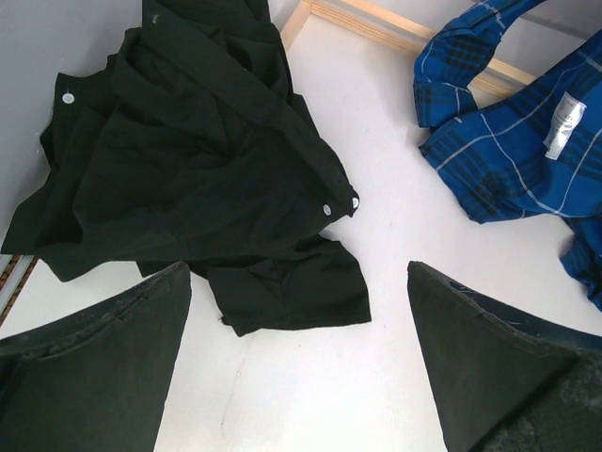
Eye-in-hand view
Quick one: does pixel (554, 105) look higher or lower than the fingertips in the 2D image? higher
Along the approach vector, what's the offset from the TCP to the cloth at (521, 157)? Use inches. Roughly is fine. about 9 inches
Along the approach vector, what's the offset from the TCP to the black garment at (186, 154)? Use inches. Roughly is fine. about 7 inches
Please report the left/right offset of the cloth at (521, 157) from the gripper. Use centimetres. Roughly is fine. right 24 centimetres
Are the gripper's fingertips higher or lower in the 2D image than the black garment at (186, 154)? lower
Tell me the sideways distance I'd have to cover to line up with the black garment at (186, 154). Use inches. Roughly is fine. left 4 inches
